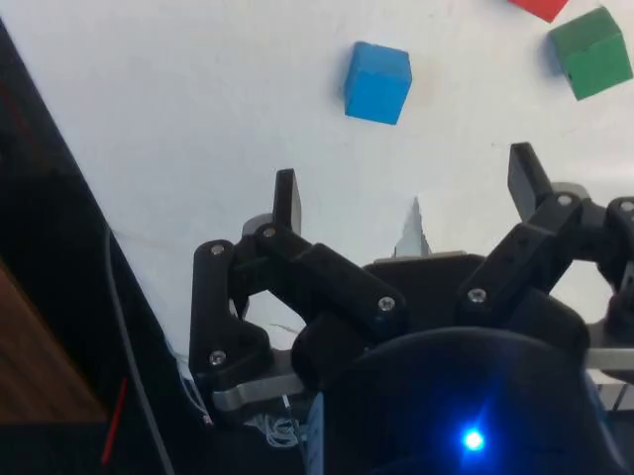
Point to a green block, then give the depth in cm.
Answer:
(590, 52), 50.5 cm

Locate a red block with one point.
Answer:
[539,9]

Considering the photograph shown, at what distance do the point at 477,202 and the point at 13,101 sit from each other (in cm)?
87.7

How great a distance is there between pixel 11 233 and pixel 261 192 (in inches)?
23.87

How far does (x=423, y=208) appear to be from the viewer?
697 millimetres

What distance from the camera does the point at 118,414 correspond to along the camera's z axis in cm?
117.3

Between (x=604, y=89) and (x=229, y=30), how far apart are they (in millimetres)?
337

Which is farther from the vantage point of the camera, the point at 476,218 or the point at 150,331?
the point at 150,331

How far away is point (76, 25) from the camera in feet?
1.802

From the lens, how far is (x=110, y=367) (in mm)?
1210

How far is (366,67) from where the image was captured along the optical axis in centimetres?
52.5

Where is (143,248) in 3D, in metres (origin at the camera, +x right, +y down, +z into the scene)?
(-0.221, 0.001, 0.760)

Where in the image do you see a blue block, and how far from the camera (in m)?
[378,82], 0.529 m

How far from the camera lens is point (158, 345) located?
44.65 inches

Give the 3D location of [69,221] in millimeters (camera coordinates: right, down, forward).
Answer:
(-454, -50, 1104)

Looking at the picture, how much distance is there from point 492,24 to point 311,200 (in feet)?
0.880

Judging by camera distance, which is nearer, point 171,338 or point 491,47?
point 491,47

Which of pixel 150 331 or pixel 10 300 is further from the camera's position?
pixel 150 331

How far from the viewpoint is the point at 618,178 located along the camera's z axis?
0.664m

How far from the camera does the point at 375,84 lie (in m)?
0.530
